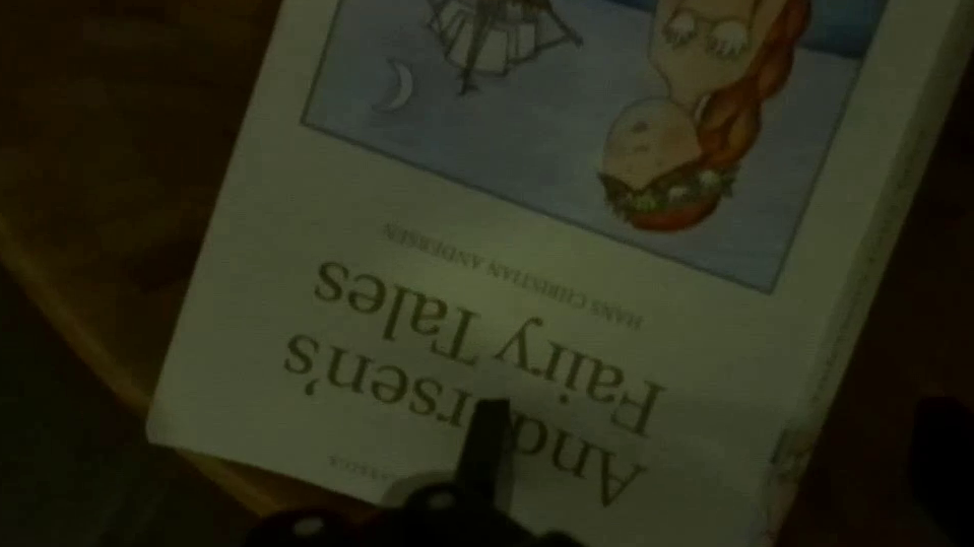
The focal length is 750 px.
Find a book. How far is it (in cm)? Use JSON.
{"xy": [582, 154], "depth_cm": 14.8}
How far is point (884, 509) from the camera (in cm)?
18.7
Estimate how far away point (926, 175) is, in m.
0.179
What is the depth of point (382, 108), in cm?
15.2
